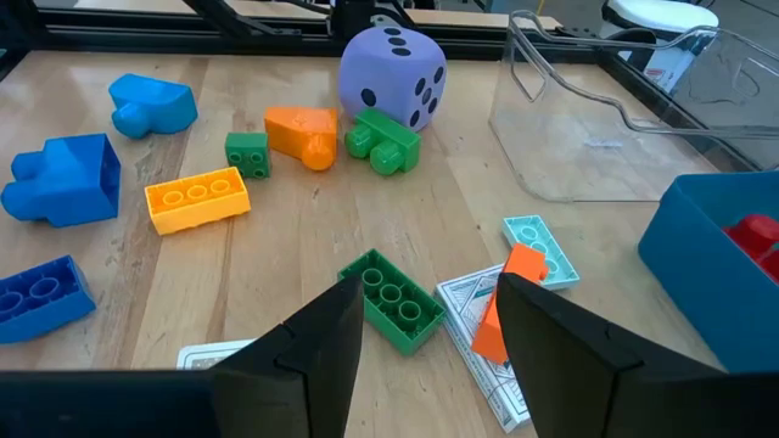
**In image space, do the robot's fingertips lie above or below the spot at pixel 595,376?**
above

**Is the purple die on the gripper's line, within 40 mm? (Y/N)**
N

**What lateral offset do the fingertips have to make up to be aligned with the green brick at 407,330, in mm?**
left by 2 mm

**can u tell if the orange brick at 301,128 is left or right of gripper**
left

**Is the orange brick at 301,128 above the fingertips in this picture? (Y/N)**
Y

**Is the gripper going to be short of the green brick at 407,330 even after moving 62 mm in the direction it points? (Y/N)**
Y

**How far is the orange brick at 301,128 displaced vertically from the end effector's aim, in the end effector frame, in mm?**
up by 13 mm

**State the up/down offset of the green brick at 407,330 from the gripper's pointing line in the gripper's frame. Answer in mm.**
down by 86 mm

